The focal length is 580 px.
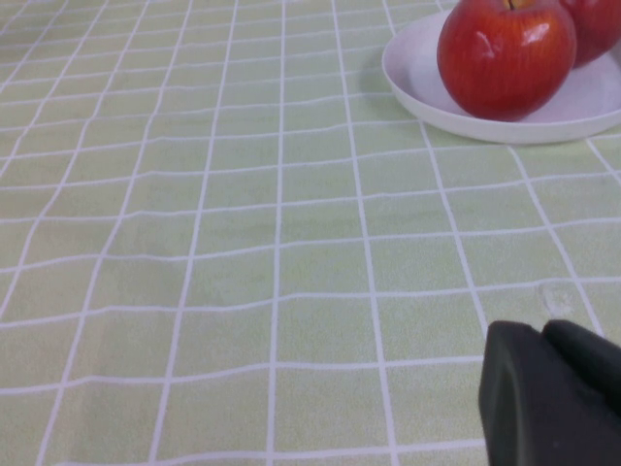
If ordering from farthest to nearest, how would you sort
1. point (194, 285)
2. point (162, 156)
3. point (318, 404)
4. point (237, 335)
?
point (162, 156) > point (194, 285) > point (237, 335) > point (318, 404)

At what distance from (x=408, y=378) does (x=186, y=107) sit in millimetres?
278

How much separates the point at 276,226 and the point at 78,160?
0.158m

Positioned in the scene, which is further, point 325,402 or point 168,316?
point 168,316

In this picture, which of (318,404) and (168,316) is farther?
(168,316)

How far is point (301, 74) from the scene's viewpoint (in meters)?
0.455

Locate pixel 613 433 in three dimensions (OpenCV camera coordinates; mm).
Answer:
(36, 23, 70)

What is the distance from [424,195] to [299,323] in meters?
0.112

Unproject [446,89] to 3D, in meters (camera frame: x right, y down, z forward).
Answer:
(0.091, -0.099, 0.384)

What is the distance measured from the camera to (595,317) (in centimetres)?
25.9

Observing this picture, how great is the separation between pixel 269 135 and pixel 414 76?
0.119 meters

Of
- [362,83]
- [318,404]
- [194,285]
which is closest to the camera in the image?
[318,404]

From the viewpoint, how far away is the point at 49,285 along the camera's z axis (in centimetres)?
30.6

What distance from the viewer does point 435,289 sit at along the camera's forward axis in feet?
0.915

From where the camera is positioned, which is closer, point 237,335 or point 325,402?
point 325,402

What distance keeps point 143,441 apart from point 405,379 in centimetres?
10.9

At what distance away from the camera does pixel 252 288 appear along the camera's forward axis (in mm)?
291

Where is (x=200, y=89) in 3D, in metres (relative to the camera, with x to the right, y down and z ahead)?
(-0.082, -0.116, 0.452)

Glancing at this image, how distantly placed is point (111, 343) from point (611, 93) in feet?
1.124

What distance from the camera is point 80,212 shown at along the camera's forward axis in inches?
13.80

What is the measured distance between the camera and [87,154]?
397mm

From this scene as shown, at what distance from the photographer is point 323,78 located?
0.447 meters

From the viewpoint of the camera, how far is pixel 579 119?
33.9cm
